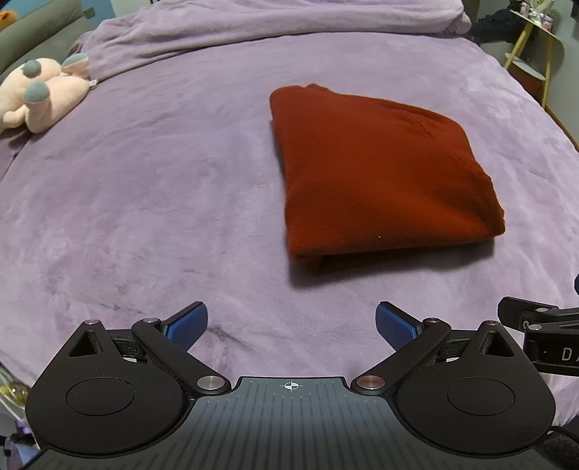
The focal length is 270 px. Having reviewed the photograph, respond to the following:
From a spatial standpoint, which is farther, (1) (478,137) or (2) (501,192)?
(1) (478,137)

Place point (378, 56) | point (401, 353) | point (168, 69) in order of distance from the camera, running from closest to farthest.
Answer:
point (401, 353) → point (378, 56) → point (168, 69)

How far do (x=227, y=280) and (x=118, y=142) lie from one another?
0.374 m

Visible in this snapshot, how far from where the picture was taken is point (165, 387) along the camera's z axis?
0.184 ft

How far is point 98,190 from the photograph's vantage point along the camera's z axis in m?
0.341

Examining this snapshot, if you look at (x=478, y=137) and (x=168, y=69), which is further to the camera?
(x=168, y=69)

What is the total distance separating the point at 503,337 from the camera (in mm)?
70

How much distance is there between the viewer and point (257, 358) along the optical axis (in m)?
0.209

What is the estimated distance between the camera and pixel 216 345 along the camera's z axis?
218mm

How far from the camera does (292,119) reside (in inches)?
10.91

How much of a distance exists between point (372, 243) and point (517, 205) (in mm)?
242

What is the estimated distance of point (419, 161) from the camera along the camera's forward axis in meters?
0.238

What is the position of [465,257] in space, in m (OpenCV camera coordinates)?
(0.179, 0.019, 0.237)

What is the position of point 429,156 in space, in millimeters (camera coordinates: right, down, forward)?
(139, -83, 238)

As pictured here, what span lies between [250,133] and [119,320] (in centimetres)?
30.0

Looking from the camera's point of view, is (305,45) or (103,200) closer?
(103,200)

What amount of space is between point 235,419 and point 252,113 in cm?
42.7

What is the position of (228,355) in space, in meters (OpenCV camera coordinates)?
(-0.053, 0.100, 0.212)

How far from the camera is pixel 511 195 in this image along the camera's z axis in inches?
10.68

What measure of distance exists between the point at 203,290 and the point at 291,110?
22.0 cm

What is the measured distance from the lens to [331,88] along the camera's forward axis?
423 mm

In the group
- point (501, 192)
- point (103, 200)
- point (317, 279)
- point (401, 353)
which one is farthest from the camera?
point (103, 200)

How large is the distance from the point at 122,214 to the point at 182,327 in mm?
275
